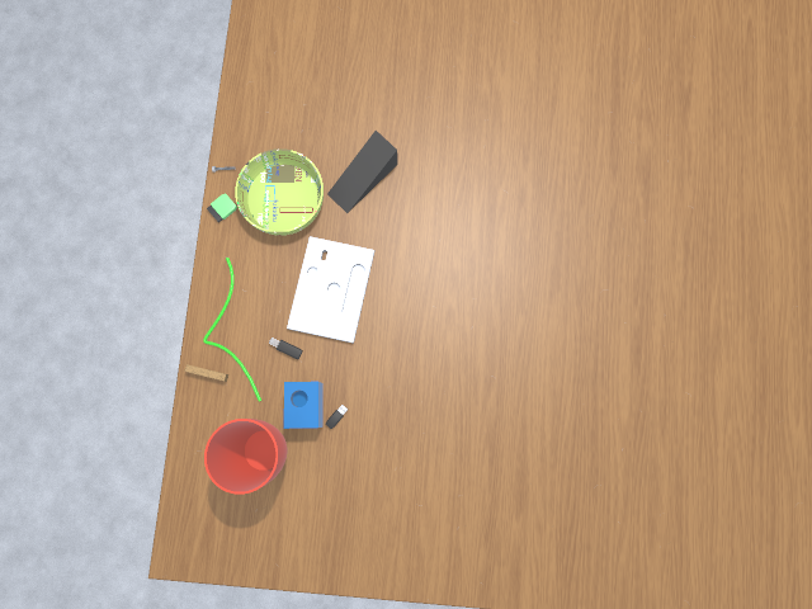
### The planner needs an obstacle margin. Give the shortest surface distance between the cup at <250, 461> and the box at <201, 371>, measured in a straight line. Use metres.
0.09

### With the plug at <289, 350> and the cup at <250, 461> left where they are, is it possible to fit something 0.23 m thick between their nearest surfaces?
No.

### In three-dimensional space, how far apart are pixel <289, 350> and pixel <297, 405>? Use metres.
0.09

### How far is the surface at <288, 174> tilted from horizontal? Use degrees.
0

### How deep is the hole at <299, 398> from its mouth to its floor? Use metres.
0.02

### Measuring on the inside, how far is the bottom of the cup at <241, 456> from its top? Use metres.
0.14

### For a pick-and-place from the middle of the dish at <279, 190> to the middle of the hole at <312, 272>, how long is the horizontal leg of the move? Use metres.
0.14

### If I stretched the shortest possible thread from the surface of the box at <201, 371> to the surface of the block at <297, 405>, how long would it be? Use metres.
0.10

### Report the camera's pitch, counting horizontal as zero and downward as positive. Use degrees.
80

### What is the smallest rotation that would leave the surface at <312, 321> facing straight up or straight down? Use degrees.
0

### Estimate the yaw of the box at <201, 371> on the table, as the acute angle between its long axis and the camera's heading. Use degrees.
78

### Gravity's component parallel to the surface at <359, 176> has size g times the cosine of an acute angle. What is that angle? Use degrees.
62

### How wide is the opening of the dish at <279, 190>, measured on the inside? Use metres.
0.14

